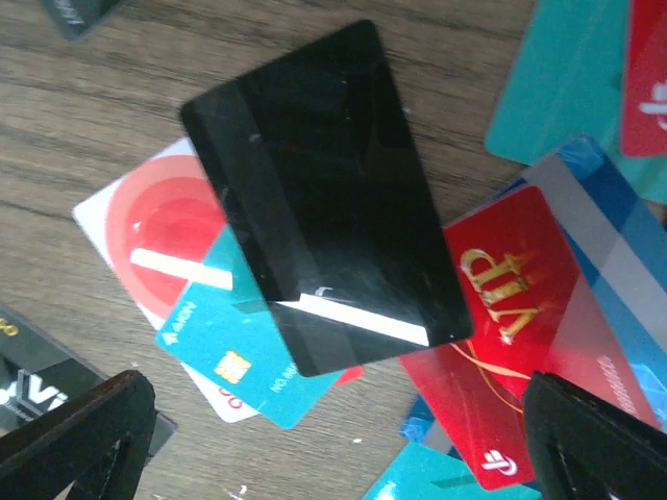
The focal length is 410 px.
Q1. If every pixel's x is replaced by image width minus x, does the black VIP card near (304,145) then sit to the right or left of the plain red card near (644,80)?
A1. Right

Q2. Going to the plain red card near (644,80) and then back again, does the gripper move rightward first, in the camera's view?
A2. Yes

Q3. From the camera's view, does the teal card near (561,94) add to the count of things on the gripper's left side?
A3. No

Q4. To swap the teal card near (561,94) and the black VIP card near (304,145), which way should someone at the camera slide the teal card near (561,94), left or right?
A4. Left

